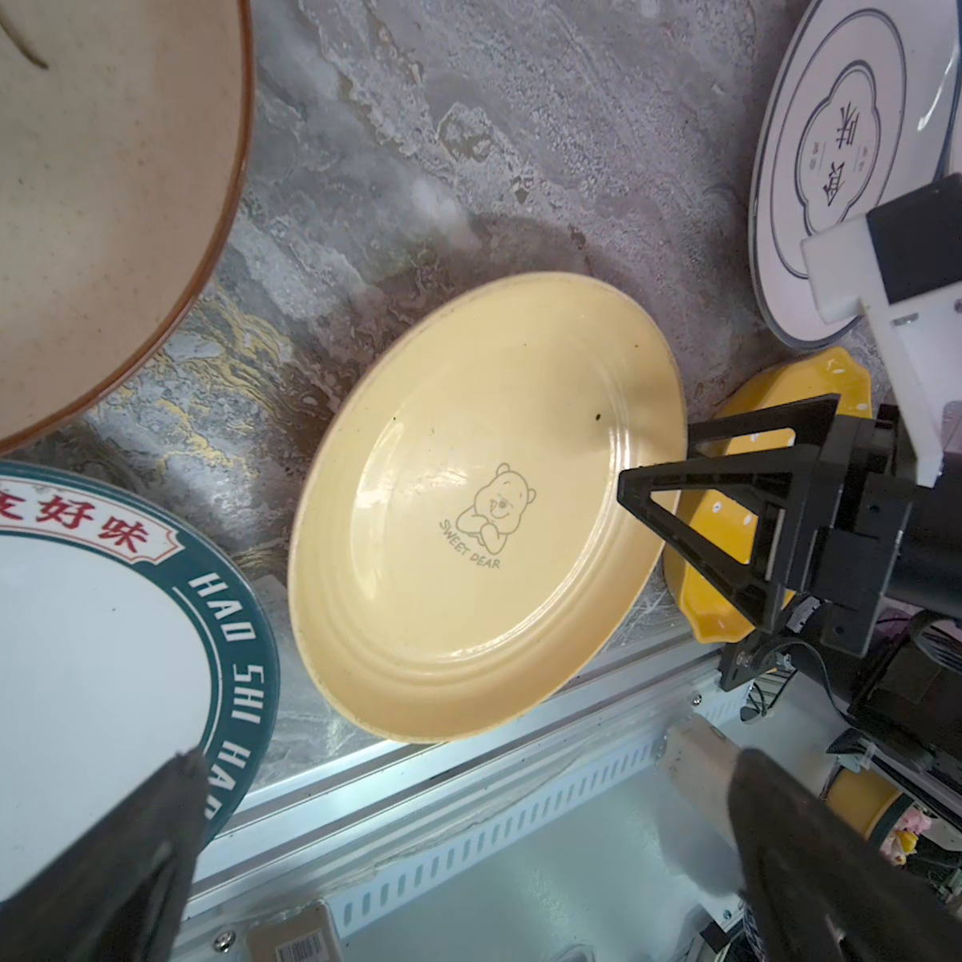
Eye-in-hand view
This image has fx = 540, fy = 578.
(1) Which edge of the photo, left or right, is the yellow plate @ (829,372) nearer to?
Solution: right
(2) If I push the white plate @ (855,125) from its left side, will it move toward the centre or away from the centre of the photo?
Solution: away from the centre
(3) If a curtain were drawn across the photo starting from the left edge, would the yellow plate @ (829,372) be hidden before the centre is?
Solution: no
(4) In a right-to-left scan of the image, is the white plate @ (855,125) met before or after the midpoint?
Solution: before
